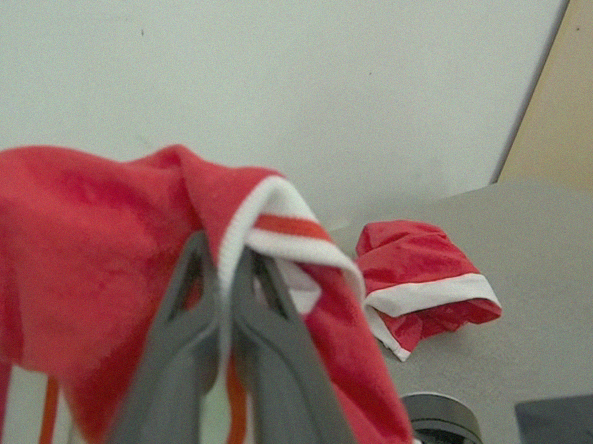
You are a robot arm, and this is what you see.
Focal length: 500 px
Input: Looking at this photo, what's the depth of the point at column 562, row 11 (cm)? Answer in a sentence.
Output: The photo places the point at column 562, row 11 at a depth of 167.4 centimeters.
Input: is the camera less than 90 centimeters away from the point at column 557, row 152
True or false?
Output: false
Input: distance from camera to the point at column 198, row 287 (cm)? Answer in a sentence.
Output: The distance between the lens and the point at column 198, row 287 is 9.7 centimeters.
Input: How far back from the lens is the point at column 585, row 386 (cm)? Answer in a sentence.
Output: The point at column 585, row 386 has a depth from the camera of 57.4 centimeters.
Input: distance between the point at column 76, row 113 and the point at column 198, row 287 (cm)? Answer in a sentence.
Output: The straight-line distance between the point at column 76, row 113 and the point at column 198, row 287 is 63.7 centimeters.
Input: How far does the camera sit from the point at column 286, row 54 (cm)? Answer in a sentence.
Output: Judging by eye, the point at column 286, row 54 is 88.7 centimeters from the camera.
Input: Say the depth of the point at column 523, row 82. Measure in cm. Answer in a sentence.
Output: Judging by eye, the point at column 523, row 82 is 170.7 centimeters from the camera.
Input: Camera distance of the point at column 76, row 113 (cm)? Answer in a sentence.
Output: The z-distance from the camera to the point at column 76, row 113 is 64.2 centimeters.
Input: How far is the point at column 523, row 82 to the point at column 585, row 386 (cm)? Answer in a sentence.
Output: The point at column 523, row 82 and the point at column 585, row 386 are 136.5 centimeters apart.
